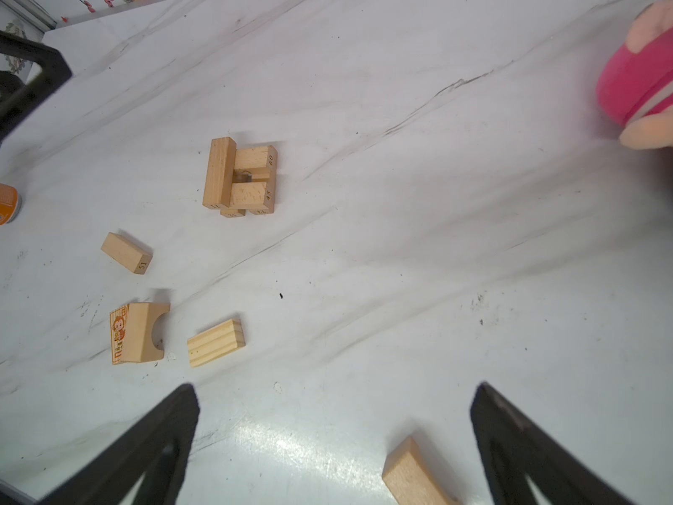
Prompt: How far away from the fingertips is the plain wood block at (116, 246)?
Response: Around 0.398m

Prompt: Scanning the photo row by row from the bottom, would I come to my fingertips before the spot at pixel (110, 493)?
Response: No

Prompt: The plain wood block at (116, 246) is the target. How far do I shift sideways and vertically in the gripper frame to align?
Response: 0.280m left, 0.088m down

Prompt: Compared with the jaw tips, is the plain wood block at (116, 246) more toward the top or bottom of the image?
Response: Top

